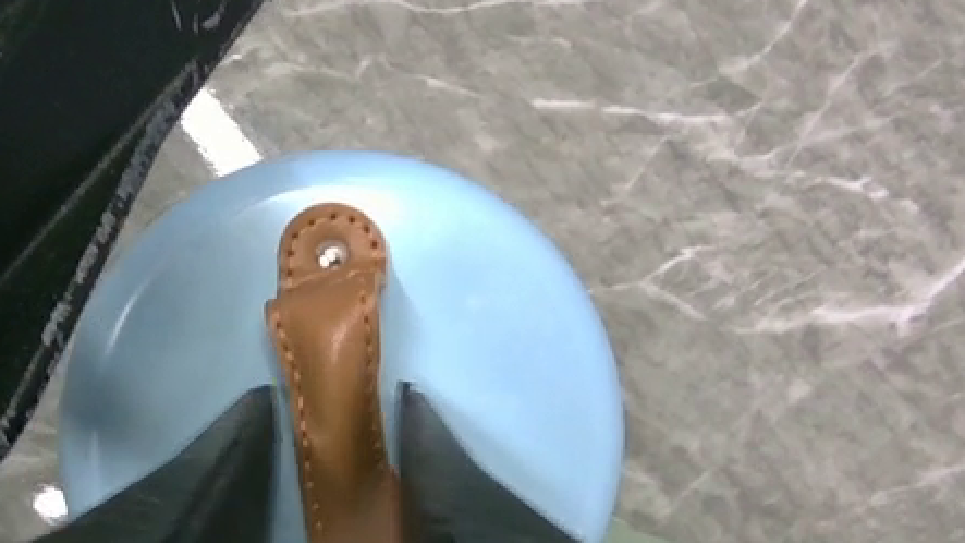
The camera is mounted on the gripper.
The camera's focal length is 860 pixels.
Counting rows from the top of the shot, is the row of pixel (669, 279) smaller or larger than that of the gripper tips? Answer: smaller
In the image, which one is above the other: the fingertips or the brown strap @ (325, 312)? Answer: the brown strap @ (325, 312)
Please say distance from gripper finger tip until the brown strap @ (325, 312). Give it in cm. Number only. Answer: 2.1
